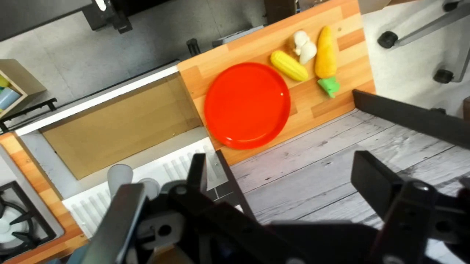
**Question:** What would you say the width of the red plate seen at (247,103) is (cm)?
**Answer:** Around 17.6 cm.

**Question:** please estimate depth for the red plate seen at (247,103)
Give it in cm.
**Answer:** Around 55.5 cm.

